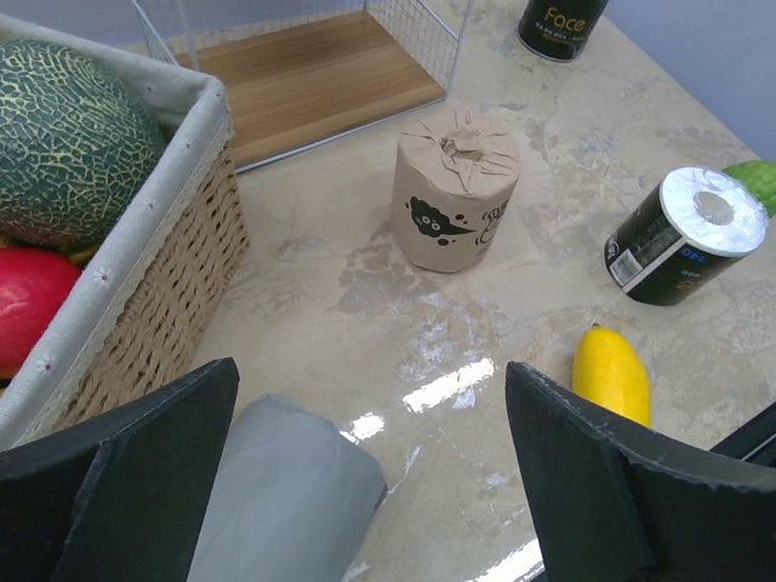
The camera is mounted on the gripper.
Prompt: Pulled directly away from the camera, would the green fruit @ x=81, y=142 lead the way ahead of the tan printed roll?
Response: no

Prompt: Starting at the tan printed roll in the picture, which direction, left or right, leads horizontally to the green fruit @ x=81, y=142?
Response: left

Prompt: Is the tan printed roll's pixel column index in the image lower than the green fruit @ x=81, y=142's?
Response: no

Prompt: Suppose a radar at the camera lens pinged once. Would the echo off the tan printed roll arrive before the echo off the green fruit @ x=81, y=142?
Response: no

